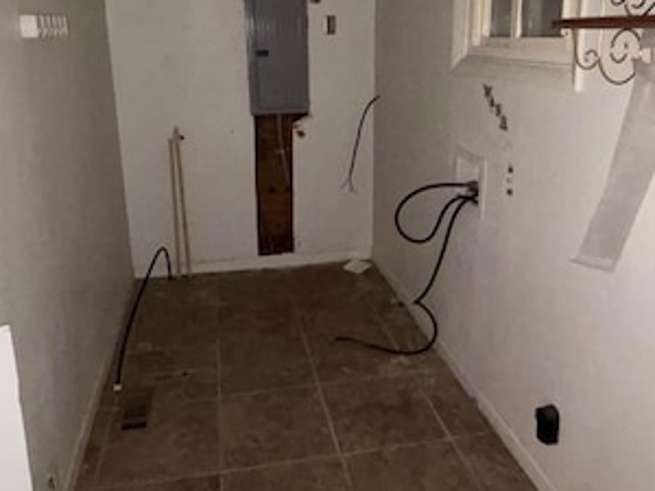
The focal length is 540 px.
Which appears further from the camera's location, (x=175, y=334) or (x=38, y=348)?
(x=175, y=334)

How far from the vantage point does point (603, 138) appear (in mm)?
1471

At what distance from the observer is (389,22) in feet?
9.97

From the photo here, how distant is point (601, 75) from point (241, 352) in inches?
83.3

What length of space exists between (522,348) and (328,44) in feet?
7.14

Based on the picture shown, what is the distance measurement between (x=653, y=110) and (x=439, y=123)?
131 cm

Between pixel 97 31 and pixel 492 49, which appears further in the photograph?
pixel 97 31

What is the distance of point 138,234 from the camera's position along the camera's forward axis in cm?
357

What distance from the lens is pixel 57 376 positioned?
1971 millimetres

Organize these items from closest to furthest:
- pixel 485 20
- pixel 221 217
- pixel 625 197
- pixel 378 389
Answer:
pixel 625 197, pixel 485 20, pixel 378 389, pixel 221 217

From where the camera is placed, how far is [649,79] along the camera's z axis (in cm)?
124

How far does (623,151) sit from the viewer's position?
1.34 meters

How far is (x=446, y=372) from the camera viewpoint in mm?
2693

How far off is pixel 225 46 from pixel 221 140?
0.60m

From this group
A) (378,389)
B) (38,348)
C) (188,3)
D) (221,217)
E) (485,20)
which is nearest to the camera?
(38,348)

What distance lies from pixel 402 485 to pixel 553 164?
1.25m

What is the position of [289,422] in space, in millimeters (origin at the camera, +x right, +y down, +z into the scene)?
(-162, 709, 2388)

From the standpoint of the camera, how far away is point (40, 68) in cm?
187

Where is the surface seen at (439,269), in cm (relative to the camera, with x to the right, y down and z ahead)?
(55, 9, 273)

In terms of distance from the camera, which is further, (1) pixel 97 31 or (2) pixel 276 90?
(2) pixel 276 90

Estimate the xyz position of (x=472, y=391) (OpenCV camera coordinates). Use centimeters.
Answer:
(63, 61, 250)

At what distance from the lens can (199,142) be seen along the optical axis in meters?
3.42

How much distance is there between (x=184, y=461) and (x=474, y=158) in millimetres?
1645
